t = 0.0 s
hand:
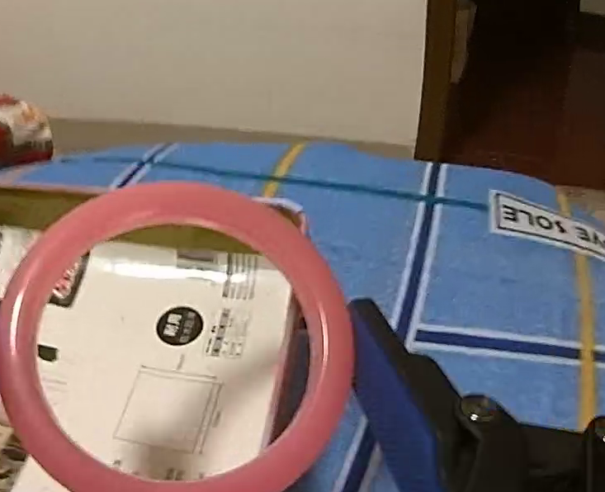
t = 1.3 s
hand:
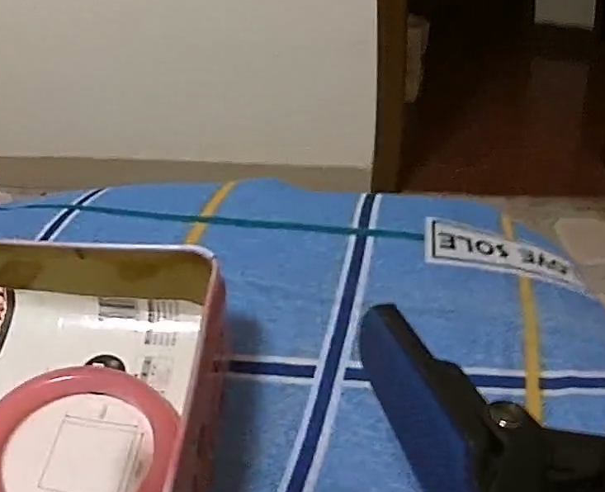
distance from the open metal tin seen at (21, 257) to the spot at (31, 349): 4 cm.
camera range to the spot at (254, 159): 135 cm.
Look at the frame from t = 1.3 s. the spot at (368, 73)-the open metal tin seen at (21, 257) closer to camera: The open metal tin seen at (21, 257).
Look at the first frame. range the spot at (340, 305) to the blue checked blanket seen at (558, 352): 12 cm.
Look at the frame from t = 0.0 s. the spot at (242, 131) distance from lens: 137 cm.
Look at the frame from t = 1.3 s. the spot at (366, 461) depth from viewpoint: 16 cm.
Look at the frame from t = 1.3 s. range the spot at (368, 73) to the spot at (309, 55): 15 cm.
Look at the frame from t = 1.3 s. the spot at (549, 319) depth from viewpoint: 20 cm.
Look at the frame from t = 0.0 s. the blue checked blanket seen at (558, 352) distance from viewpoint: 18 cm.
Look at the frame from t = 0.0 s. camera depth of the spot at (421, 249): 22 cm.
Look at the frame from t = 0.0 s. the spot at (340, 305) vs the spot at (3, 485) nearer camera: The spot at (340, 305).
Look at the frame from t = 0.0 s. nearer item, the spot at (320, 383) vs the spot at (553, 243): The spot at (320, 383).
